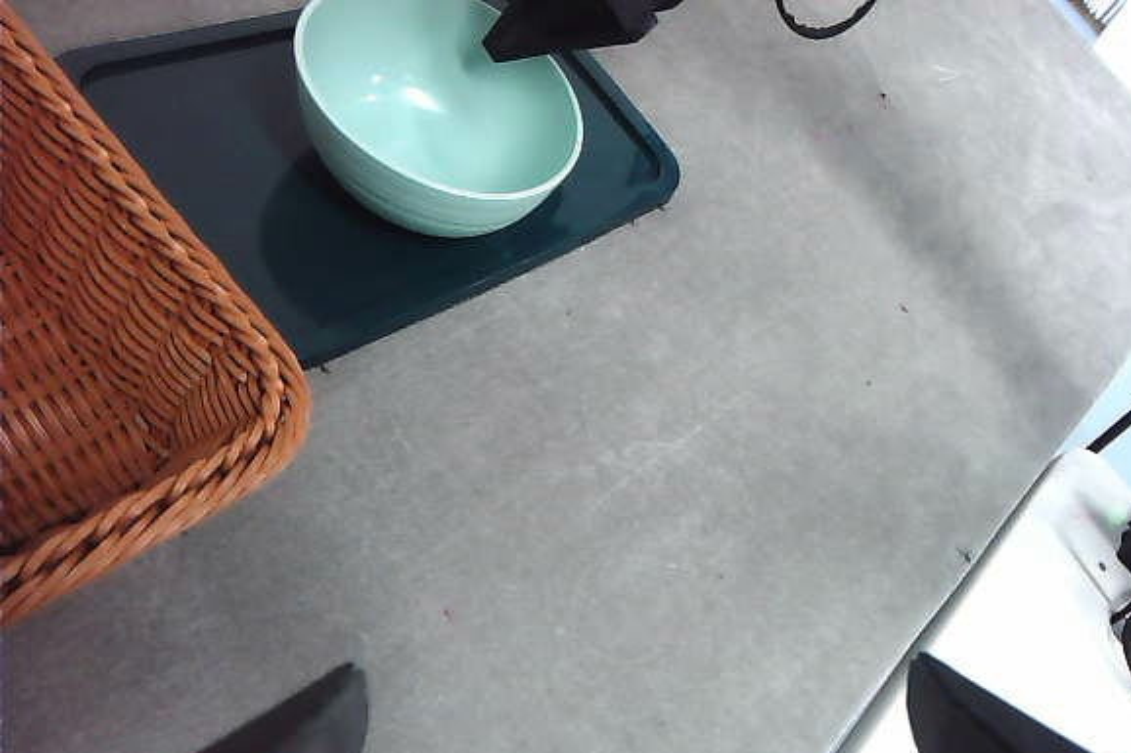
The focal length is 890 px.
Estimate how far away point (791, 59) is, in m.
0.614
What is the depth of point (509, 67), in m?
0.420
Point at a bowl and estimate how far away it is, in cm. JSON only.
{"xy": [445, 137], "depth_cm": 43.0}
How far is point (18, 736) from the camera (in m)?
0.262
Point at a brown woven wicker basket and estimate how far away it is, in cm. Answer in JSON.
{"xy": [153, 399], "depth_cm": 30.4}
